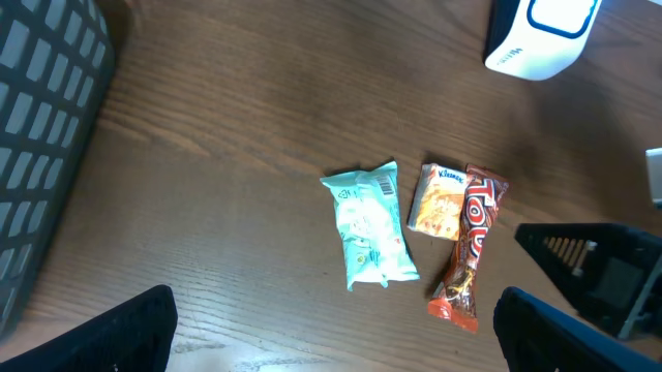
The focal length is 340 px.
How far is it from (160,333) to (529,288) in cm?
42.4

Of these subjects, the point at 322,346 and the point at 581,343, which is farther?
the point at 322,346

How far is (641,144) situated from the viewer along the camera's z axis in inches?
17.25

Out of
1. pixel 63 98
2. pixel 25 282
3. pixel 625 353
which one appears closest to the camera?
pixel 625 353

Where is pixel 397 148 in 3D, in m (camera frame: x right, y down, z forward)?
(0.072, -0.044, 0.379)

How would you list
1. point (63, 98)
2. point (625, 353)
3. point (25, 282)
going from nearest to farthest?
1. point (625, 353)
2. point (63, 98)
3. point (25, 282)

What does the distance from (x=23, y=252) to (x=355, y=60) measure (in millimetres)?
357

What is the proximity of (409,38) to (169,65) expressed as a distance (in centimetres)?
26.4

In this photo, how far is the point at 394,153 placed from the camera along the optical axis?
0.378m

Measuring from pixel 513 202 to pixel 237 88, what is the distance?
0.343 meters

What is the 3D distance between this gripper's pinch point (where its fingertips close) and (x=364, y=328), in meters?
0.294

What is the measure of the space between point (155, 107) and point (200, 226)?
0.420ft

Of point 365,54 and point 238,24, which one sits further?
point 365,54

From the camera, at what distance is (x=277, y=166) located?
0.355m

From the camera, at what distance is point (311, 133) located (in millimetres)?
362

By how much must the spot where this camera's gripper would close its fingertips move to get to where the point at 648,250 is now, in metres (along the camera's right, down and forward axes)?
(0.189, 0.004, 0.104)

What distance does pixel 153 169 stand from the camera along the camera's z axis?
0.333 metres

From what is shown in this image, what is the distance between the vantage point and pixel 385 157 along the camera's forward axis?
1.232 ft

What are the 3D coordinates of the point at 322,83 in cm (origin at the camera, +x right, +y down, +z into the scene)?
(-1.3, -11.4, 36.7)

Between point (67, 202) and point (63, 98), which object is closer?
point (63, 98)

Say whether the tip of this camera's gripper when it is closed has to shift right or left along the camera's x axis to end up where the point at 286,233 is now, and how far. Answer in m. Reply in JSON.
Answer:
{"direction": "left", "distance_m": 0.049}

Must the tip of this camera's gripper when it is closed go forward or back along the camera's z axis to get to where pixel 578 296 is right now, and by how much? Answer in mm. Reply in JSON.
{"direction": "forward", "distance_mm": 134}

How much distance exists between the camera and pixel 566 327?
0.228 ft

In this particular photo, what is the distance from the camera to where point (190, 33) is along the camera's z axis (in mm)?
346

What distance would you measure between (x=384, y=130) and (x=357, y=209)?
0.101 m

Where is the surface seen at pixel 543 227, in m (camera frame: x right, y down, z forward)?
(0.171, 0.033, 0.272)

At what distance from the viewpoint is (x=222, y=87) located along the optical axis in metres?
0.349
